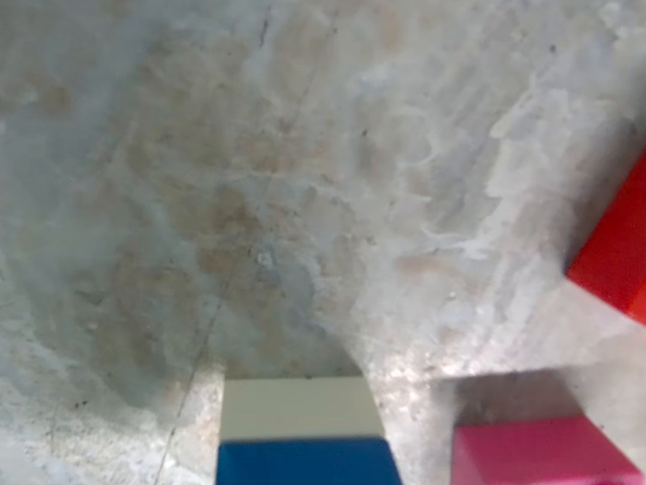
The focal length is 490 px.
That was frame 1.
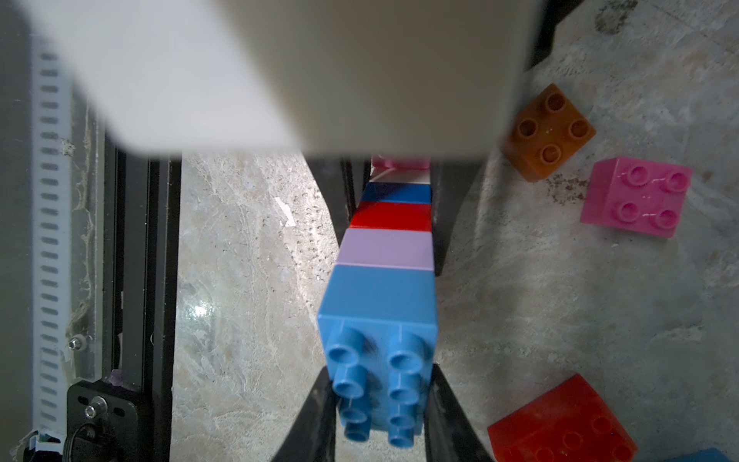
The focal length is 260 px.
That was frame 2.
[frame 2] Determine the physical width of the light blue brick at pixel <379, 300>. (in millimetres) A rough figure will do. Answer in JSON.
{"result_mm": 30}
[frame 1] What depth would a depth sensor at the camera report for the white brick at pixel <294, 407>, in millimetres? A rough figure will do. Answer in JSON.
{"result_mm": 104}
